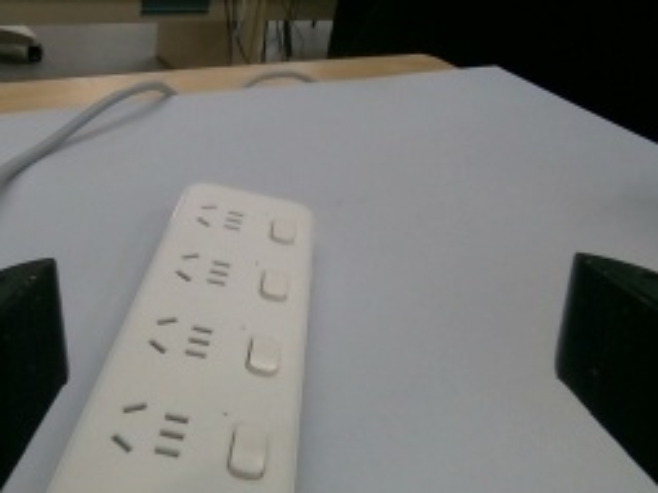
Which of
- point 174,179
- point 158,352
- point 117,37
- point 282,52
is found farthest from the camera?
point 117,37

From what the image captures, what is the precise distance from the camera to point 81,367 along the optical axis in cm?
21.7

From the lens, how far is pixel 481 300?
12.86 inches

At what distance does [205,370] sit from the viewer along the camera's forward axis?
19.7 cm

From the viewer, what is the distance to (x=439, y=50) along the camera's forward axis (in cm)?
137.0

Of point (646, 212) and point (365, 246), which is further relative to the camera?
point (646, 212)

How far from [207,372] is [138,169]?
19.4 cm

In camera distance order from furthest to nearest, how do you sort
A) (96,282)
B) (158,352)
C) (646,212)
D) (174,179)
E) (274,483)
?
(646,212) > (174,179) > (96,282) > (158,352) > (274,483)

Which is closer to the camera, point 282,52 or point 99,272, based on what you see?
point 99,272

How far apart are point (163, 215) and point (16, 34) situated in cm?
191.3

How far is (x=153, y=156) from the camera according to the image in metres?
0.363

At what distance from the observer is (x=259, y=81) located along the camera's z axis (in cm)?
54.7

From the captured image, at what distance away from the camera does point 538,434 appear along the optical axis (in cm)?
25.7

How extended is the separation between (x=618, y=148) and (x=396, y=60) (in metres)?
0.269

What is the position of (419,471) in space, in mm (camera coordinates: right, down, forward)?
(34, 88, 224)

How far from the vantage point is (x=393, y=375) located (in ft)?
0.860

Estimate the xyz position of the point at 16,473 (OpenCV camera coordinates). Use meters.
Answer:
(-0.105, 0.077, 0.175)

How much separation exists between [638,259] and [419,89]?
11.10 inches

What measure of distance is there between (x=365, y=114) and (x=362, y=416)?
1.087 feet

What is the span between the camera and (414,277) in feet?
1.076

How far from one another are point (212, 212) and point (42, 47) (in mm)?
2088

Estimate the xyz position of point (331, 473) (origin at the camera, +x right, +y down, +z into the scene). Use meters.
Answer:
(0.000, 0.085, 0.211)

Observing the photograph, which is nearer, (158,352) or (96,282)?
(158,352)
